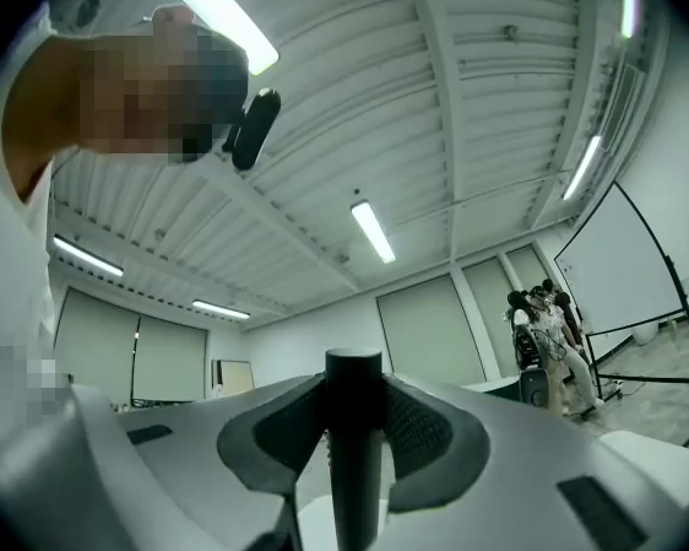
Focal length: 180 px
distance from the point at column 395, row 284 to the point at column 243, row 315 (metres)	3.7
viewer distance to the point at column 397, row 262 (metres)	3.7
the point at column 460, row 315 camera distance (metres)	3.4
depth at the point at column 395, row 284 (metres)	4.2
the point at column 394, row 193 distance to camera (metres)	2.3
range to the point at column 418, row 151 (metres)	1.8
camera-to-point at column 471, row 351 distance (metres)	3.1
